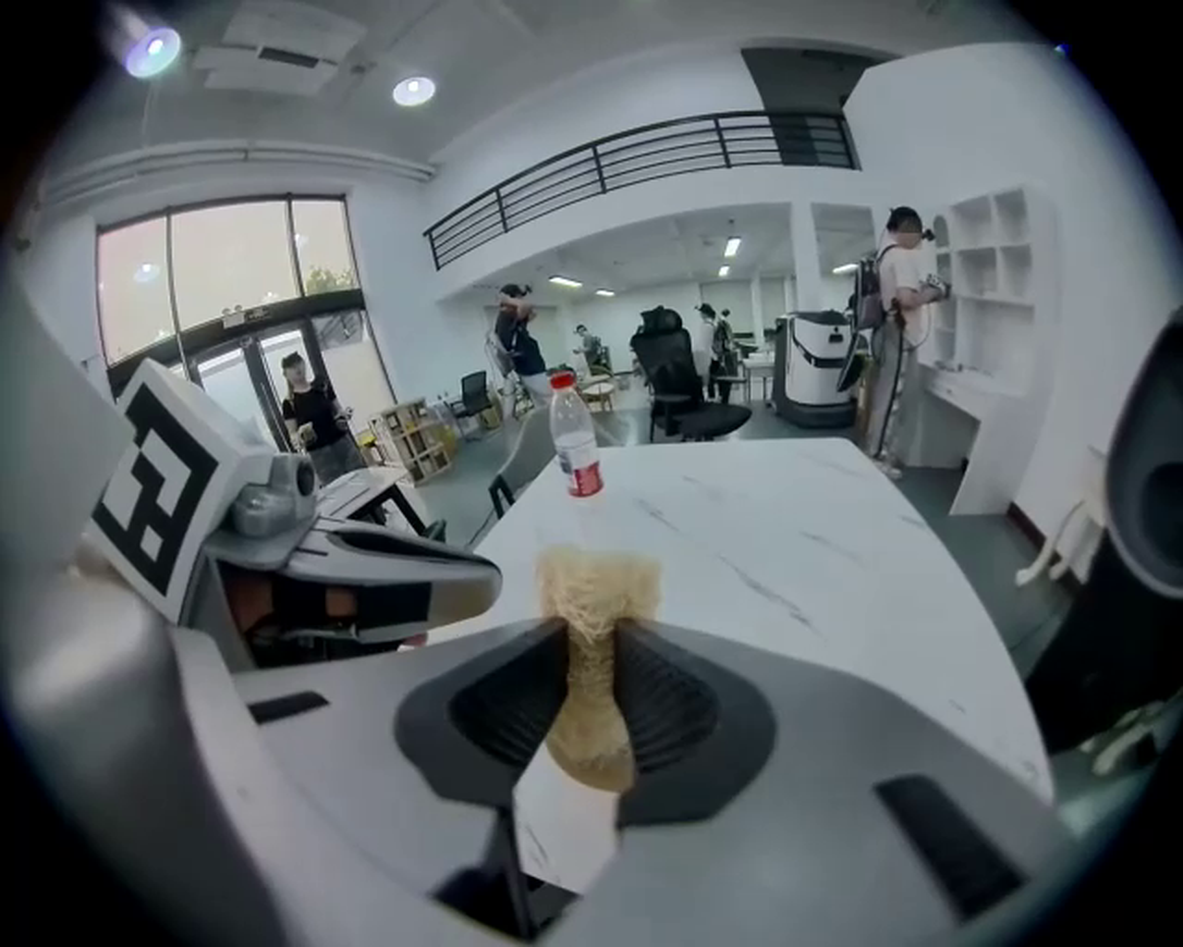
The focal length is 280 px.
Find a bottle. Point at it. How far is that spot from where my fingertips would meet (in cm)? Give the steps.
Where the fingertips would meet: at (578, 611), depth ≈ 10.7 cm
Bottle: at (573, 430), depth ≈ 39.9 cm
Forward = object depth - fingertip depth = 39.9 - 10.7 = 29.2 cm
Right of the fingertips ≈ -2.4 cm
Down from the fingertips ≈ -12.5 cm
Straight-line distance = √(forward² + right² + down²) = √(29.2² + (-2.4)² + (-12.5)²) = 31.9 cm
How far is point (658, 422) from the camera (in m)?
1.774
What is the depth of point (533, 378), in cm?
225.8
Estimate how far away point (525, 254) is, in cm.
307.4
